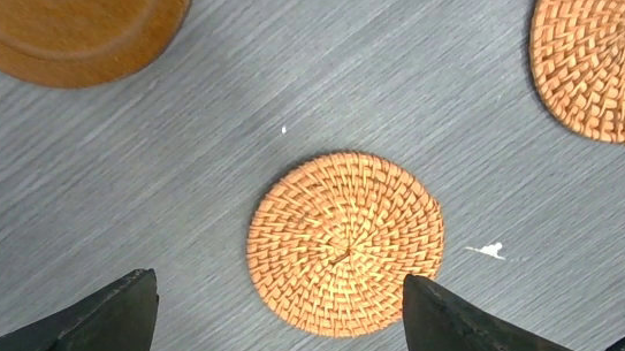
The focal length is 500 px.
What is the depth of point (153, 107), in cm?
22.5
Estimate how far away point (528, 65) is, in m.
0.234
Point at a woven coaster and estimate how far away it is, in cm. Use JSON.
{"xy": [345, 230], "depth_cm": 24.6}
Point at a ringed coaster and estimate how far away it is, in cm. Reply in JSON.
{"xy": [65, 12], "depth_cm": 20.3}
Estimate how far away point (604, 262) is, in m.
0.271
